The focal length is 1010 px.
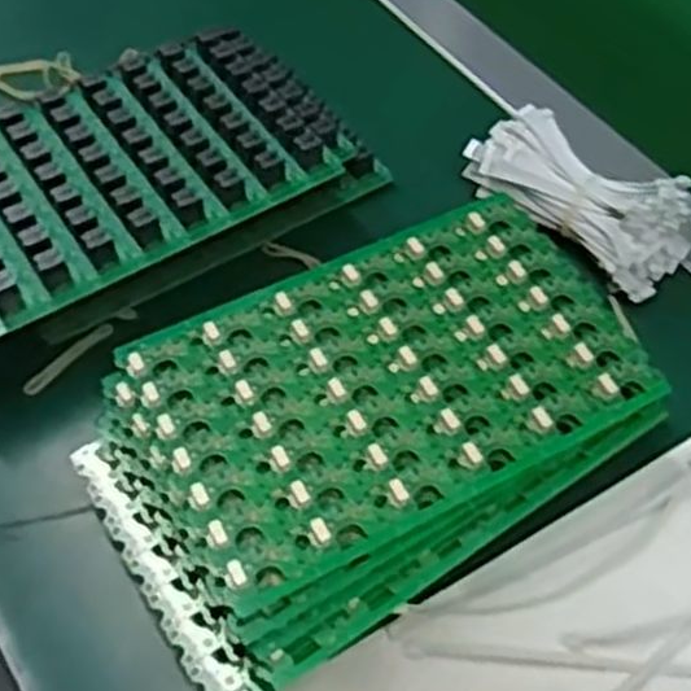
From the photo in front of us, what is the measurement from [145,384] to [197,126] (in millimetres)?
152

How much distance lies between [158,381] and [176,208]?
0.10 metres

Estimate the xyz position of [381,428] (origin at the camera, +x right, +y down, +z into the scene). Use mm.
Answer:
(14, 31, 384)

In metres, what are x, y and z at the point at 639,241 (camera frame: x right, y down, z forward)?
(0.140, -0.049, 0.467)

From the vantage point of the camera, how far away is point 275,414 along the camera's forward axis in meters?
0.39

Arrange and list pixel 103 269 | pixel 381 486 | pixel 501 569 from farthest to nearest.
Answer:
pixel 103 269
pixel 501 569
pixel 381 486

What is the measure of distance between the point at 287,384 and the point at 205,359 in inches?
1.38

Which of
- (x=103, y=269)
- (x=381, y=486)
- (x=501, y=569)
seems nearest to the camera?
(x=381, y=486)

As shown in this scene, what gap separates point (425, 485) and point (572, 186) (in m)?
0.19

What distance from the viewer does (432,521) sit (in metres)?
0.37

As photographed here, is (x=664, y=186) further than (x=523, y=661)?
Yes

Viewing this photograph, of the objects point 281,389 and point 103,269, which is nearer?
point 281,389

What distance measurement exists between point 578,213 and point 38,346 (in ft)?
0.85

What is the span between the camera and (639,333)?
1.562ft

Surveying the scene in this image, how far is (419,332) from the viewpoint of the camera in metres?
0.41

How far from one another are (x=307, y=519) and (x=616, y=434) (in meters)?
0.13

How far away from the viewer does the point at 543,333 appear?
404 mm

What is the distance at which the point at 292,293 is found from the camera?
418mm

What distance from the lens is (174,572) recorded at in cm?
39.4

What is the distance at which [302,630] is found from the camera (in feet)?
1.16

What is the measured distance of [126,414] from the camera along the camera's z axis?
39.2 centimetres

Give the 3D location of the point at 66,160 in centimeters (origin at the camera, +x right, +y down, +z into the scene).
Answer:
(-13.2, -8.9, 48.7)

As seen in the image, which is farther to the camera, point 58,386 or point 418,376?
point 58,386
